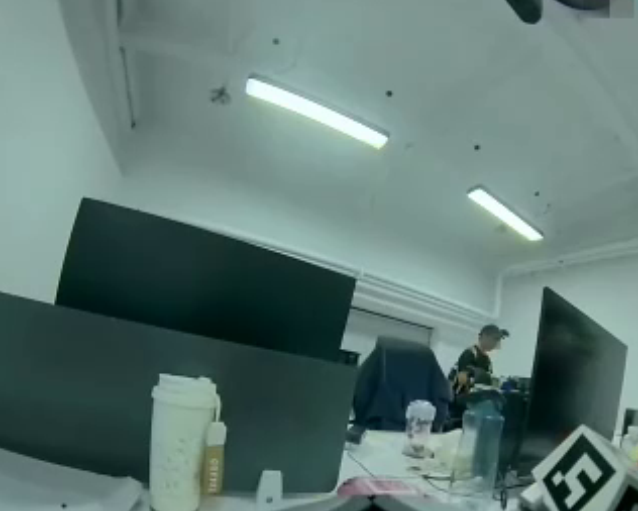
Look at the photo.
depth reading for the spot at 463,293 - 380 centimeters
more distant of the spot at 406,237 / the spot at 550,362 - The spot at 406,237
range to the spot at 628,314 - 212 centimeters
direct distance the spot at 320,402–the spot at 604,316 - 355 centimeters
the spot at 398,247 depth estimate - 370 centimeters
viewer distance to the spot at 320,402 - 46 centimeters
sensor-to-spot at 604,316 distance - 236 centimeters
